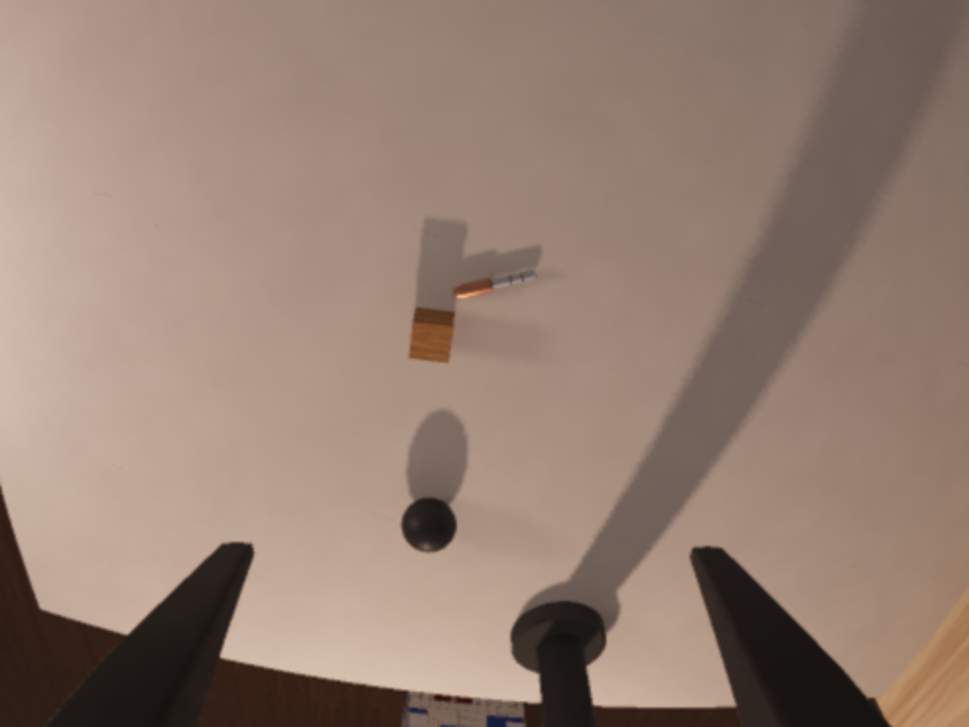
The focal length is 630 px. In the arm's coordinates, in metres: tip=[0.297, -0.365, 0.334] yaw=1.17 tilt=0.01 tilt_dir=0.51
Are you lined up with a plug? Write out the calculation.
Plug: pixel (491, 284)
Where the gripper would land: (469, 245)
Gap right in the image ≈ 0.014 m
Gap up in the image ≈ -0.025 m
Image right, in the arm's axes = (cos(yaw), sin(yaw)) = (cos(1.17), sin(1.17)) = (0.390, 0.921)
Image up, in the arm's axes = (-sin(yaw), cos(yaw)) = (-0.921, 0.390)
Move = gap right * image right + gap up * image up = 0.014 * (0.390, 0.921) + (-0.025) * (-0.921, 0.390) = (0.028, 0.003) m
Target = tip + move = (0.297, -0.365) + (0.028, 0.003) = (0.325, -0.362) m
Distance to move = sqrt(0.028^2 + 0.003^2) = 0.028 m
Lined up (within 0.02 m)? 0.028 >= 0.02, so no
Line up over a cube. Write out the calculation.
Cube: pixel (432, 335)
Where the gripper would land: (469, 245)
Gap right in the image ≈ -0.023 m
Gap up in the image ≈ -0.052 m
Image right, in the arm's axes = (cos(yaw), sin(yaw)) = (cos(1.17), sin(1.17)) = (0.390, 0.921)
Image up, in the arm's axes = (-sin(yaw), cos(yaw)) = (-0.921, 0.390)
Move = gap right * image right + gap up * image up = -0.023 * (0.390, 0.921) + (-0.052) * (-0.921, 0.390) = (0.039, -0.041) m
Target = tip + move = (0.297, -0.365) + (0.039, -0.041) = (0.336, -0.406) m
Distance to move = sqrt(0.039^2 + (-0.041)^2) = 0.057 m
Lined up before moving (within 0.02 m)? 0.057 >= 0.02, so no
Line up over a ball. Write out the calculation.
Ball: pixel (428, 525)
Where the gripper would land: (469, 245)
Gap right in the image ≈ -0.030 m
Gap up in the image ≈ -0.195 m
Image right, in the arm's axes = (cos(yaw), sin(yaw)) = (cos(1.17), sin(1.17)) = (0.390, 0.921)
Image up, in the arm's axes = (-sin(yaw), cos(yaw)) = (-0.921, 0.390)
Move = gap right * image right + gap up * image up = -0.030 * (0.390, 0.921) + (-0.195) * (-0.921, 0.390) = (0.168, -0.104) m
Target = tip + move = (0.297, -0.365) + (0.168, -0.104) = (0.465, -0.469) m
Distance to move = sqrt(0.168^2 + (-0.104)^2) = 0.198 m
Lined up before moving (within 0.02 m)? 0.198 >= 0.02, so no
